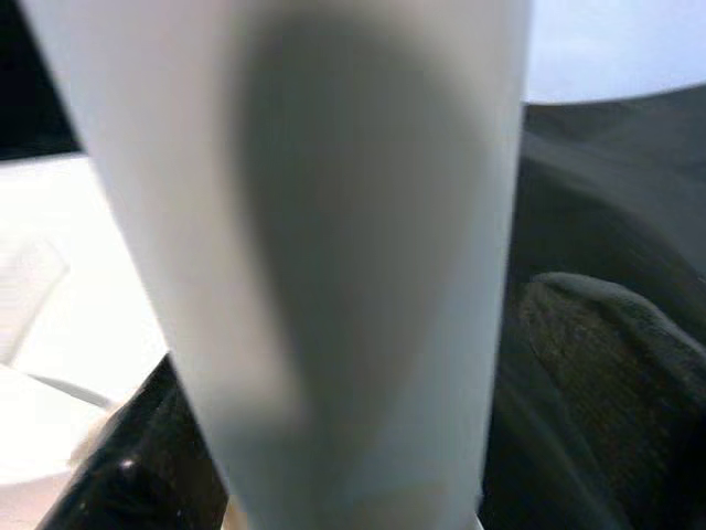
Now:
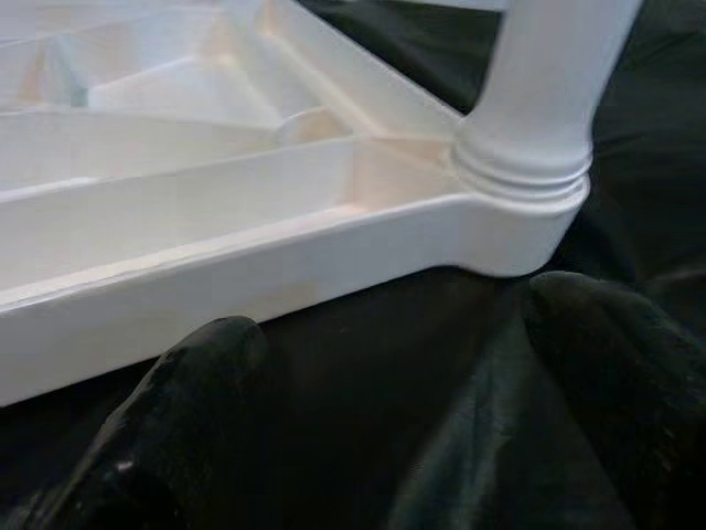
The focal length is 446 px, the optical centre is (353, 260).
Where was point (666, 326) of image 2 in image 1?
on the gripper
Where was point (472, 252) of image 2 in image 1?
hidden
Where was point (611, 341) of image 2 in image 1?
on the gripper
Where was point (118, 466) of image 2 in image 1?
on the gripper
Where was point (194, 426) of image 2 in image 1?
on the gripper
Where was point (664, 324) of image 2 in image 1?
on the gripper
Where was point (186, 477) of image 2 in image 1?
on the gripper
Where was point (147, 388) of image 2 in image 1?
on the gripper
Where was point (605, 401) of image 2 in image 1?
on the gripper
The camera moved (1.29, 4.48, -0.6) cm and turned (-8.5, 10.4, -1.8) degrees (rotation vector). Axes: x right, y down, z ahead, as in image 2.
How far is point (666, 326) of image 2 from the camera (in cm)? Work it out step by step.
Match in image 1: it moves with the camera, so can't triangulate
Estimated depth ≈ 7.1 cm
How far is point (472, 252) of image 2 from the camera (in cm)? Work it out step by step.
Match in image 1: hidden, so can't triangulate
Estimated depth ≈ 16.5 cm
